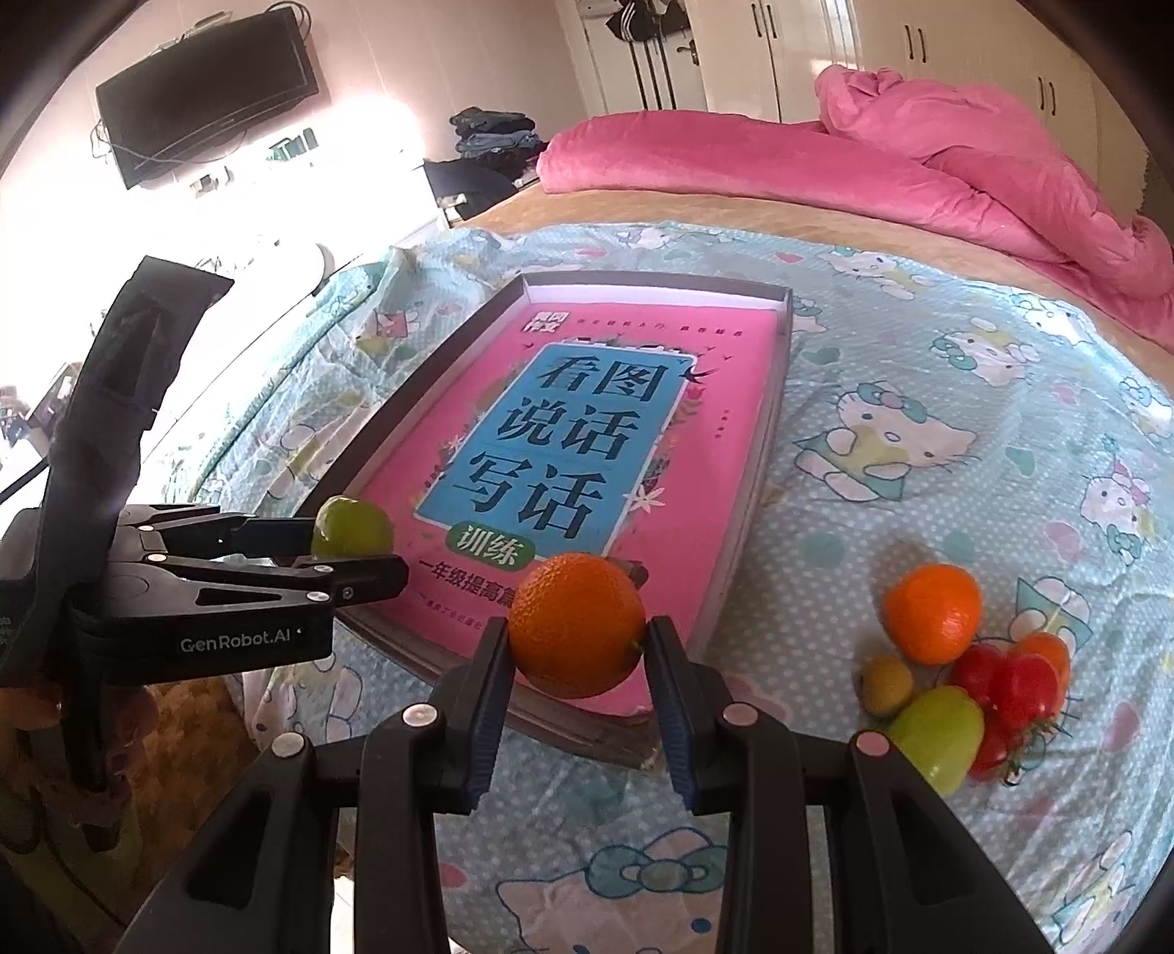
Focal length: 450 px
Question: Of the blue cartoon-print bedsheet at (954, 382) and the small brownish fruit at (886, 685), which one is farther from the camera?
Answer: the blue cartoon-print bedsheet

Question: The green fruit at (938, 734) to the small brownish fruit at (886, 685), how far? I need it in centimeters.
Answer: roughly 3.1 cm

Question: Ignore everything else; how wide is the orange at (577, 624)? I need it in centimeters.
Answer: roughly 3.4 cm

